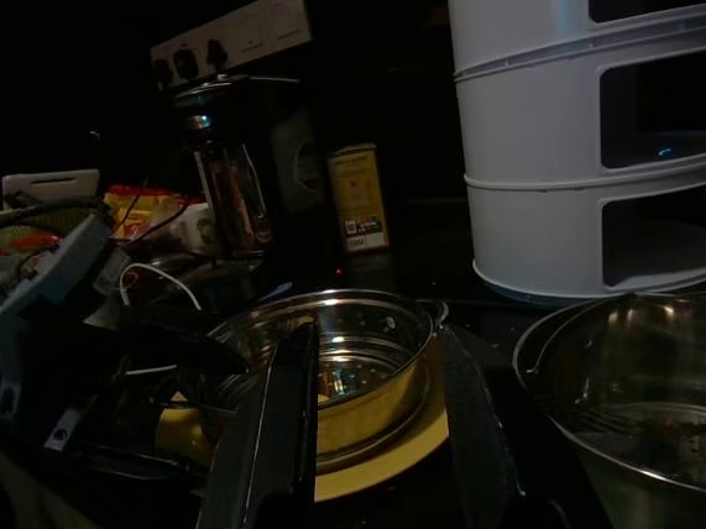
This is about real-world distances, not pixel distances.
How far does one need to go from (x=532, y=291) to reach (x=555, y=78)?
0.18 metres

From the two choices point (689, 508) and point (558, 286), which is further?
point (558, 286)

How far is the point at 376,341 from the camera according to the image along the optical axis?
1.193 feet

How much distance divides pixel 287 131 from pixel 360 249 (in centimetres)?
19.2

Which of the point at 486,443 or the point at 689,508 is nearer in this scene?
the point at 486,443

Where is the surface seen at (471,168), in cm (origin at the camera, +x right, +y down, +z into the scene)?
(11.5, -9.3, 48.9)

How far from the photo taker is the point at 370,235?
70.4cm

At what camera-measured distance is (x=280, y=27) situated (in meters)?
0.75

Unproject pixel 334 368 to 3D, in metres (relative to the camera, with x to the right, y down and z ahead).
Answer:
(-0.014, 0.075, 0.360)

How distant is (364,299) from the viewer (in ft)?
1.22

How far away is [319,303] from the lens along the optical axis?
382 millimetres

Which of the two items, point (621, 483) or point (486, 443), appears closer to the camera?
point (486, 443)

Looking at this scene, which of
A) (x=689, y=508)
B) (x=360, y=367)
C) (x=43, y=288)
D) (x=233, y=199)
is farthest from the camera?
(x=233, y=199)

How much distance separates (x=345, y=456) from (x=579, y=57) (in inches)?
12.78

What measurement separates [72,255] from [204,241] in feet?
2.06

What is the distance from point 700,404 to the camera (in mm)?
255

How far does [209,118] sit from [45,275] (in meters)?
0.38

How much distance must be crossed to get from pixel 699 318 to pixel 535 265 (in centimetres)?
19.7

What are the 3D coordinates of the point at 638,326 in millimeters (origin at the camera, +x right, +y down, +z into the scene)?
(146, 32, 259)

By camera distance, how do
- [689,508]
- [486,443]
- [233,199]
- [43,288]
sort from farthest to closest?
[233,199] → [43,288] → [689,508] → [486,443]

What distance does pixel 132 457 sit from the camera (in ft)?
0.86

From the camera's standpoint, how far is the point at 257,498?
64 mm

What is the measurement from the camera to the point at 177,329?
0.958ft
